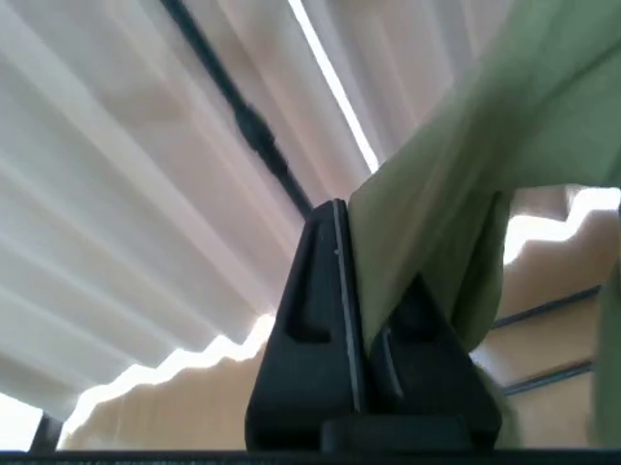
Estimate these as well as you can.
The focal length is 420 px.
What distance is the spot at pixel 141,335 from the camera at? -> about 1243 mm
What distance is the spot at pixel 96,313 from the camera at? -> about 1152 mm
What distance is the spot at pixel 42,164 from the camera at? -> about 807 mm
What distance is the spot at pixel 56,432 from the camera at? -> about 1461 mm
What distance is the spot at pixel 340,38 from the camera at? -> about 681 mm
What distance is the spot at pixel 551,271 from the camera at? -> about 1027 mm
